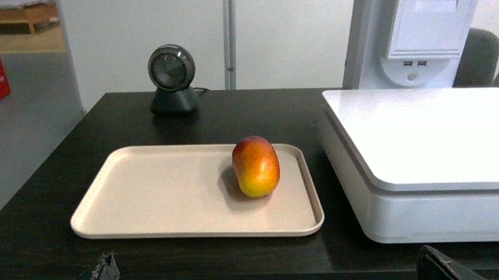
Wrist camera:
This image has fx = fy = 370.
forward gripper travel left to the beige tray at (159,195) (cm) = 34
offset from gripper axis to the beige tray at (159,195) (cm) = left by 11 / down by 21
